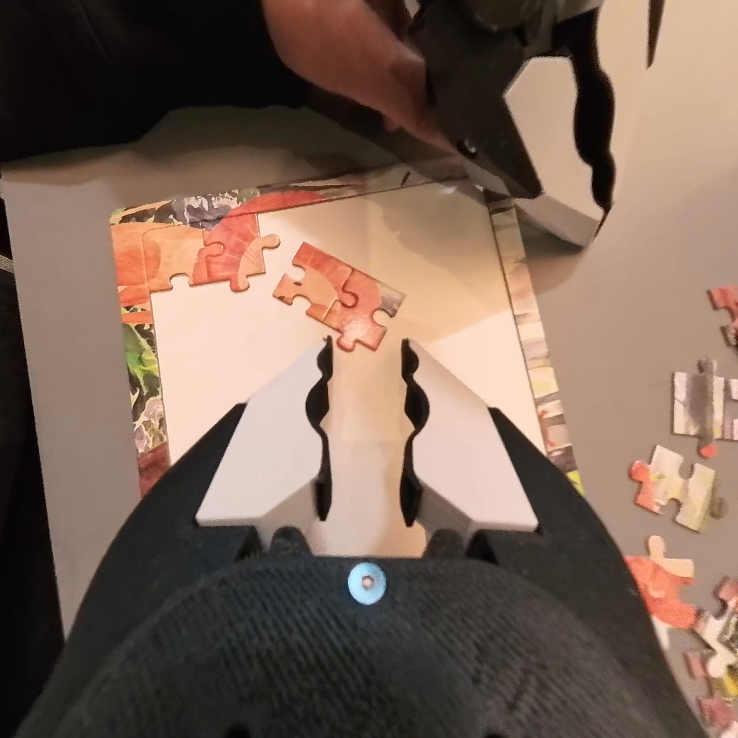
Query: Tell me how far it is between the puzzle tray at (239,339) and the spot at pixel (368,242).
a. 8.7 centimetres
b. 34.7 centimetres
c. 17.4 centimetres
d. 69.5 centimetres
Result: a
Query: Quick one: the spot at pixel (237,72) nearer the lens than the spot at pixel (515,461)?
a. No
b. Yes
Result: a
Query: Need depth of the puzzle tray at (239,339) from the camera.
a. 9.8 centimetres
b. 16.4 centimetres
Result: b
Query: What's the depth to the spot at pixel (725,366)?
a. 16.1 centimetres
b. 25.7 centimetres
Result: a
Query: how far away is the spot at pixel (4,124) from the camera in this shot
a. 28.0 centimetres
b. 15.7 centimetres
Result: b
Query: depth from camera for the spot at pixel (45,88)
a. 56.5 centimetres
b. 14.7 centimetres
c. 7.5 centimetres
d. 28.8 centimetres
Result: b
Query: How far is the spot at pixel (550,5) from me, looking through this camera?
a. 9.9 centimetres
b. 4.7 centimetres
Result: a
